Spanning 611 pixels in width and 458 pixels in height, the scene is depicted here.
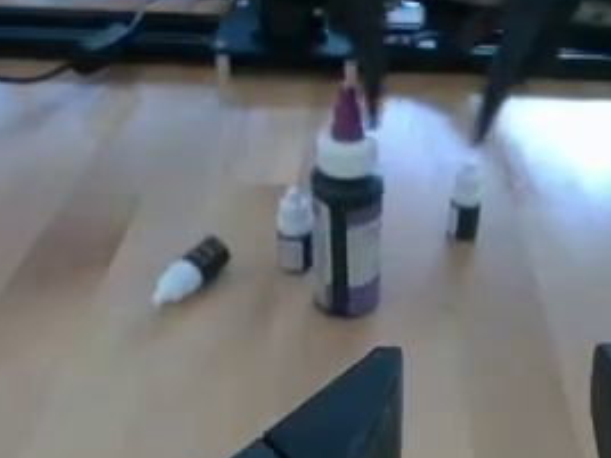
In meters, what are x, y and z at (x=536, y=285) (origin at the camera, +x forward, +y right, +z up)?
(0.398, 0.129, -0.032)

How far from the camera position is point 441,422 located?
1.048ft

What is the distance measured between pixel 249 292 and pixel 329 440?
1.072 feet

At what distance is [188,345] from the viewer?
0.368m

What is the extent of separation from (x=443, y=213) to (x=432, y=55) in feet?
0.747

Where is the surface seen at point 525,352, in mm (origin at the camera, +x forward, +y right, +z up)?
(355, 110, -61)

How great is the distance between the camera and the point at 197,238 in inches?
17.44

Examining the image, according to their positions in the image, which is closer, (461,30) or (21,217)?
(461,30)

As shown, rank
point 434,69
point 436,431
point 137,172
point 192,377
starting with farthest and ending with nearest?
1. point 434,69
2. point 137,172
3. point 192,377
4. point 436,431

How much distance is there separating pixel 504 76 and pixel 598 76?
37.7 cm

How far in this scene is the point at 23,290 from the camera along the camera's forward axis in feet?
1.335

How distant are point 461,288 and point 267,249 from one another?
0.114 meters

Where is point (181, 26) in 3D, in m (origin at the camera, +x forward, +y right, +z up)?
(0.684, -0.108, 0.181)

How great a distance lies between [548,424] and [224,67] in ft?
1.408

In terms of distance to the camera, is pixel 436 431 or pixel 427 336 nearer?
pixel 436 431

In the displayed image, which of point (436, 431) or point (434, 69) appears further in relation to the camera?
point (434, 69)

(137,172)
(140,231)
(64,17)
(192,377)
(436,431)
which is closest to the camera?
(436,431)

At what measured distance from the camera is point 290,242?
1.322 ft

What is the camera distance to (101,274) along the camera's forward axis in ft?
1.365

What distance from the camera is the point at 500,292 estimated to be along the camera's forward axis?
15.53 inches

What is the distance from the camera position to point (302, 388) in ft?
1.117

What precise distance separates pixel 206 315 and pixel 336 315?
2.60 inches

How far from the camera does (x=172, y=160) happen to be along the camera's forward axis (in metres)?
0.518
